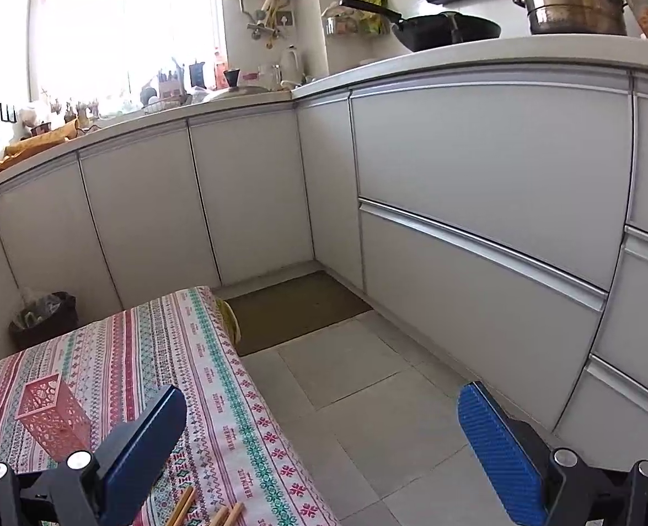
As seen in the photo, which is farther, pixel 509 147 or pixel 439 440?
pixel 439 440

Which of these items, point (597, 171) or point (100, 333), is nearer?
point (597, 171)

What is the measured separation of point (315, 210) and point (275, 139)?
0.313 meters

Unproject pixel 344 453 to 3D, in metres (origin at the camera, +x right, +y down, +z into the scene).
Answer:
(0.045, 0.408, 0.649)

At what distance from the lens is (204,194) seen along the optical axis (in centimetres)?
113.2

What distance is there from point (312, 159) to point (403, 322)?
640mm

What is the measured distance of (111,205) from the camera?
3.228ft

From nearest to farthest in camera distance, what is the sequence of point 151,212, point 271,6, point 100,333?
point 100,333, point 151,212, point 271,6

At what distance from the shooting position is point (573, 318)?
0.437 meters

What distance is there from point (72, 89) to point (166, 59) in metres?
0.525

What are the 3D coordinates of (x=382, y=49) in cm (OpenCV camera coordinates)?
(27.3, -102.1, 136.5)

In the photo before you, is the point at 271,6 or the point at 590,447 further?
the point at 271,6

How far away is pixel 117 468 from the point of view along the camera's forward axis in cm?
6.0

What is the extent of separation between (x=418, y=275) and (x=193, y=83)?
4.554 ft

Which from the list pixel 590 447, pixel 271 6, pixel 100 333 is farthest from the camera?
pixel 271 6

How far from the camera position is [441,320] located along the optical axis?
2.564 ft

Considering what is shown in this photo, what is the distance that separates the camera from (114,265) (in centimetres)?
104.6

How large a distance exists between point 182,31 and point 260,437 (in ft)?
6.278

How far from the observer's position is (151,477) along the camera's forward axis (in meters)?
0.072

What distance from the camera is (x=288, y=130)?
1192 millimetres

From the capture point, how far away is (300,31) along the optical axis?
1.473 metres

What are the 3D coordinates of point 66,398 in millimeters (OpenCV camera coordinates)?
(-346, 171, 329)

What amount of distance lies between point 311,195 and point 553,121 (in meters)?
0.970
